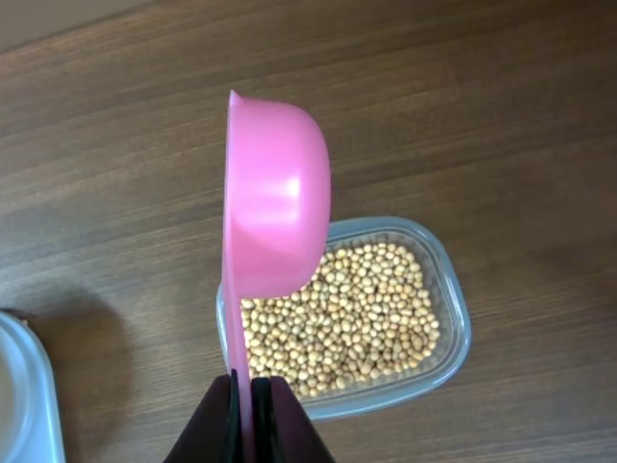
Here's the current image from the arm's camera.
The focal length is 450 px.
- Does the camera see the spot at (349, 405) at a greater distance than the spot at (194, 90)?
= No.
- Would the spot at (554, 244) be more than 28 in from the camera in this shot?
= No.
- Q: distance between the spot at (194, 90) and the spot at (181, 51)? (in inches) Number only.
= 1.8
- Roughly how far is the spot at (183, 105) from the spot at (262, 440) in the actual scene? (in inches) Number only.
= 15.2
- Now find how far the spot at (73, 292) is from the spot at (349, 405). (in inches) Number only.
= 10.1
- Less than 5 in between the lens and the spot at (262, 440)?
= Yes.
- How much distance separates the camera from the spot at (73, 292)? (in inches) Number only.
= 14.7
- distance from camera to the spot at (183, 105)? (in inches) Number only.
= 16.2
